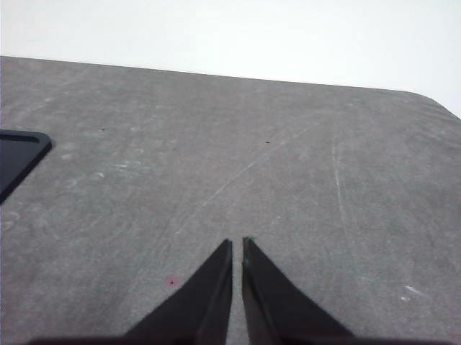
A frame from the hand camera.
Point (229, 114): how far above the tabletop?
0.0 centimetres.
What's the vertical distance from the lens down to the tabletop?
21.4 centimetres.
